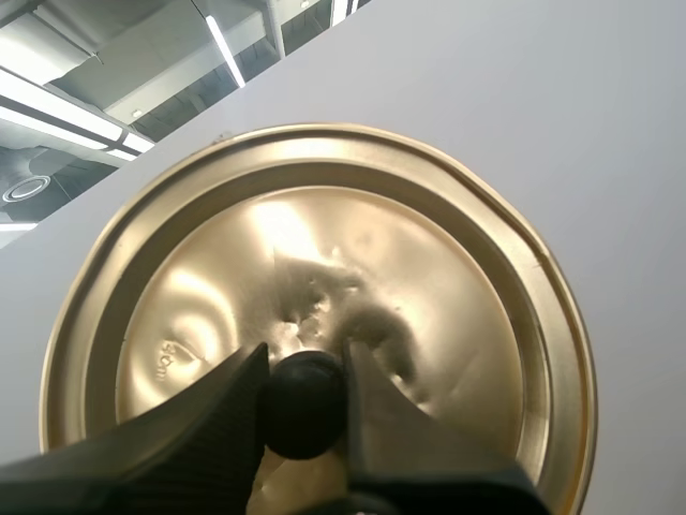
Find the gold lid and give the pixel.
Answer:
[430, 300]

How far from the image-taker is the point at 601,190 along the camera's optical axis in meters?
0.360

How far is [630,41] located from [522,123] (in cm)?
13.8

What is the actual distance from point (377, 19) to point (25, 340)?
1.397ft

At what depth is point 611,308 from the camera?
0.341m

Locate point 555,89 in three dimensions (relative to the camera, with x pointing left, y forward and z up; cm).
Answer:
(-19.2, 38.4, 15.0)

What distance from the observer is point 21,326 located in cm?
34.0

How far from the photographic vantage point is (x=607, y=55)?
1.280 feet

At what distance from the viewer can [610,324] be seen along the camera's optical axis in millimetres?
339

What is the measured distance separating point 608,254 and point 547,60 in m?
0.191

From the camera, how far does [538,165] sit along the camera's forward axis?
366 millimetres

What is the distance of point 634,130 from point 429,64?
0.193 metres

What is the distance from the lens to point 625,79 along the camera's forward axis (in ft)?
1.255

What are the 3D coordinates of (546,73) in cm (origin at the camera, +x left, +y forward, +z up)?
(-18.6, 38.9, 16.7)

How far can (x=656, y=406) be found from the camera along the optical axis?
336 mm
